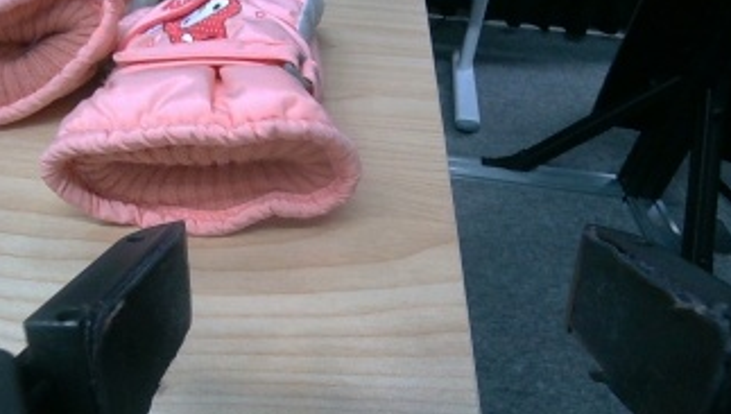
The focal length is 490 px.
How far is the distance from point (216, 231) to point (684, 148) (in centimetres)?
128.2

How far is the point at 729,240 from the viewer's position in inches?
48.12

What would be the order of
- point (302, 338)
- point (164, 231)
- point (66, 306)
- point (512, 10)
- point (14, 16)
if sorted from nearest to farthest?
1. point (66, 306)
2. point (164, 231)
3. point (302, 338)
4. point (14, 16)
5. point (512, 10)

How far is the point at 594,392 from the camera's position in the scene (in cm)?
84.1

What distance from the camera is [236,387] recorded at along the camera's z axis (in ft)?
0.423

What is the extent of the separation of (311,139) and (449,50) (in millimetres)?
1772

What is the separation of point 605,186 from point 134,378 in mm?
1372

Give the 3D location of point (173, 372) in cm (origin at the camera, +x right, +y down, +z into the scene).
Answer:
(-5.3, 4.6, 13.0)

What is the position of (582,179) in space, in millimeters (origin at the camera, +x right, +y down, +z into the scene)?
(549, -68, 1297)

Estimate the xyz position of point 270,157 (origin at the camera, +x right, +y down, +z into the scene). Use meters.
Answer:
(-0.031, -0.016, 0.157)

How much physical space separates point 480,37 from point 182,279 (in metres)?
2.090

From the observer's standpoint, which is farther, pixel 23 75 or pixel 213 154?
pixel 23 75

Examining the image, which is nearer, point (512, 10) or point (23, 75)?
point (23, 75)

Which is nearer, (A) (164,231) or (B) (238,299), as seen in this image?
(A) (164,231)

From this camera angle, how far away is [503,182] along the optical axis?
1.267 meters

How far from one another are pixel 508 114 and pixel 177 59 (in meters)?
1.473

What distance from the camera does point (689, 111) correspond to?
1.127 meters

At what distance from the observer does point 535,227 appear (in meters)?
1.149

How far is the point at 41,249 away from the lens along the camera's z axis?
0.521 ft

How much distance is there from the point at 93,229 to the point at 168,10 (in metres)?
0.117

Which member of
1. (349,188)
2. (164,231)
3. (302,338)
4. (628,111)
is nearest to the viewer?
(164,231)

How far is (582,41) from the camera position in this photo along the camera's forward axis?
207.3 cm

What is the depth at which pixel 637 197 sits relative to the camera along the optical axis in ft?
4.145
